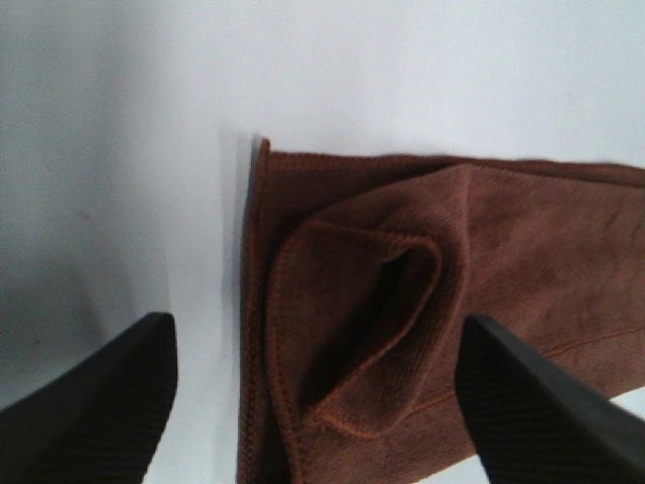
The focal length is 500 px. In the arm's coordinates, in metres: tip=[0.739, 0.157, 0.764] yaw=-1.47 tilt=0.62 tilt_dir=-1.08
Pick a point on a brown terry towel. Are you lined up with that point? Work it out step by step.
Brown terry towel: at (373, 252)
Going straight down, the gripper lands at: (253, 310)
Error right in the picture ~ 0.041 m
Error up in the picture ~ 0.015 m
Picture right, in the arm's axes = (cos(yaw), sin(yaw)) = (cos(-1.47), sin(-1.47)) = (0.101, -0.995)
Picture up, in the arm's axes = (-sin(yaw), cos(yaw)) = (0.995, 0.101)
Move = error right * picture right + error up * picture up = 0.041 * (0.101, -0.995) + 0.015 * (0.995, 0.101) = (0.019, -0.039) m
Goal = tip + move = (0.739, 0.157) + (0.019, -0.039) = (0.758, 0.118) m
Length of the move = sqrt(0.019**2 + (-0.039)**2) = 0.043 m
Lined up (within 0.02 m)? 0.043 >= 0.02, so no
